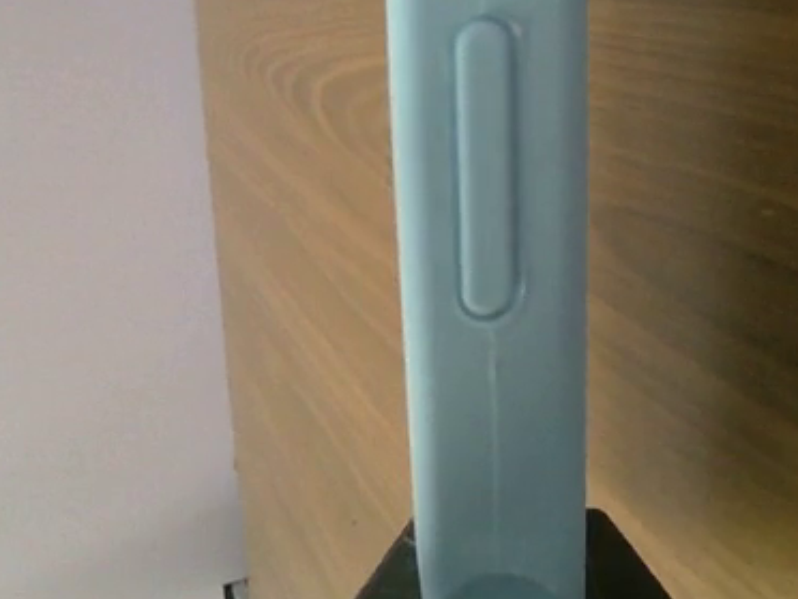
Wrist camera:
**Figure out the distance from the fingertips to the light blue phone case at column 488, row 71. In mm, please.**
around 65 mm

